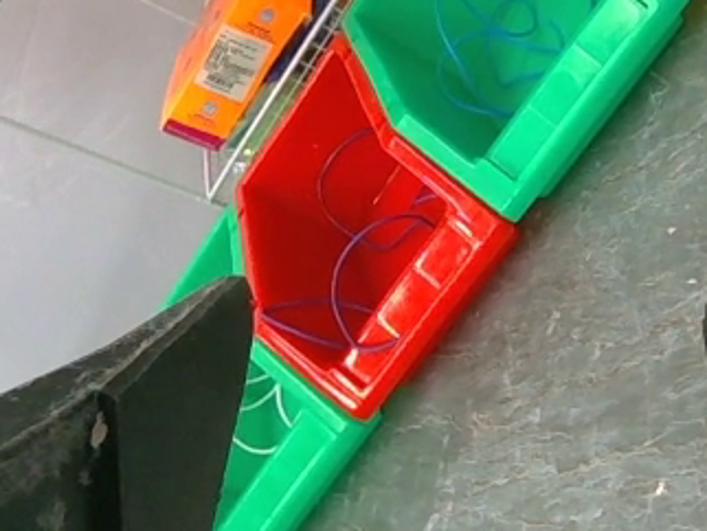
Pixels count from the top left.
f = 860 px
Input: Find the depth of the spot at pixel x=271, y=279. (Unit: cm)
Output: It's roughly 44.5 centimeters from the lens.
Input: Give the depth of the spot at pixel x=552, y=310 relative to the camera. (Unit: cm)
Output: Close to 35.8 centimeters.
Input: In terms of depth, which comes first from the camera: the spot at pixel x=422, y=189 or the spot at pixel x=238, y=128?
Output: The closer one is the spot at pixel x=422, y=189.
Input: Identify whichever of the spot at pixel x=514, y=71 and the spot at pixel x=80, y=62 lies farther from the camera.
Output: It would be the spot at pixel x=80, y=62.
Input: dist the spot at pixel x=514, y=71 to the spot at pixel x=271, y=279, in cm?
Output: Roughly 16.8 centimeters.
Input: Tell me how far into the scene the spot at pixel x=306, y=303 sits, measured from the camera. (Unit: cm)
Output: 43.4 centimeters from the camera.
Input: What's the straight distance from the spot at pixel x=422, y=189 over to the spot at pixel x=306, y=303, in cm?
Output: Best guess: 10.2 centimeters.
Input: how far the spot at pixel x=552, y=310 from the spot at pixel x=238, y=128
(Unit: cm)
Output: approx 30.8 centimeters
